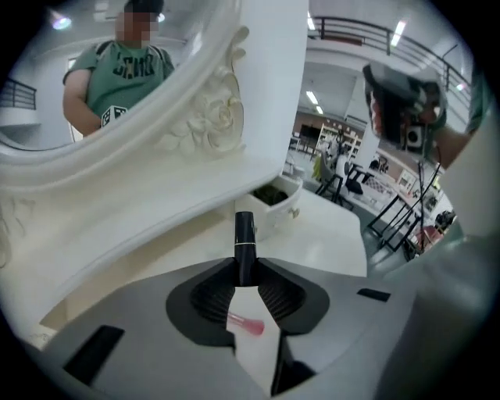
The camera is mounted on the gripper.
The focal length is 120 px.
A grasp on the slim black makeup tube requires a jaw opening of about 0.02 m.
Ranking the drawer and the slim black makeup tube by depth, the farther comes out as the drawer.
